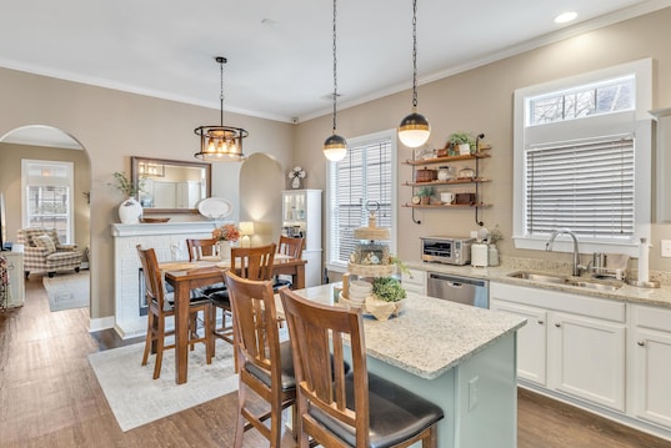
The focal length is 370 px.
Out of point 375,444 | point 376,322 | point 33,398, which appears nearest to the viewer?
point 375,444

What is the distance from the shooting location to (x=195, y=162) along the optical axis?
5.14 meters

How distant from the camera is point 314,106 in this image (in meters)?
5.61

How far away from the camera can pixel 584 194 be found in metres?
3.23

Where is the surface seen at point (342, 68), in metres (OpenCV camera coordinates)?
(0.08, -1.74, 4.08)

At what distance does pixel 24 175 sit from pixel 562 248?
9.91m

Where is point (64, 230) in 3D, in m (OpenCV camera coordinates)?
(-6.27, 0.14, 8.27)

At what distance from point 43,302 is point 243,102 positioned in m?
4.43

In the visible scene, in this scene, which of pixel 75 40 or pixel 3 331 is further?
pixel 3 331

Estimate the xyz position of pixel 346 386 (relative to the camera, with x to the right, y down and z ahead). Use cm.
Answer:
(5, 72, 167)

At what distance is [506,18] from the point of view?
3040mm

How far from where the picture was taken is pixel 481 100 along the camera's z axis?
383cm

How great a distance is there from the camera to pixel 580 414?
2730mm

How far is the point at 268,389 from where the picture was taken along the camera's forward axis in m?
1.81

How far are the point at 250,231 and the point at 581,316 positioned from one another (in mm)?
4560

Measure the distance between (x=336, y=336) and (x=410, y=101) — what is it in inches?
154

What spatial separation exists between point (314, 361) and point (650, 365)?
2337 mm

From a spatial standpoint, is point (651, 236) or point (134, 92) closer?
point (651, 236)

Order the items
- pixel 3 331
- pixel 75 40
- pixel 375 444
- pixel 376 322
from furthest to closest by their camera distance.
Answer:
pixel 3 331
pixel 75 40
pixel 376 322
pixel 375 444

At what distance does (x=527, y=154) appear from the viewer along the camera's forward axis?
352cm

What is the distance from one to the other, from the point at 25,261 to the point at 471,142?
343 inches

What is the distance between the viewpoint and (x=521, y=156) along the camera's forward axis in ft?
11.6
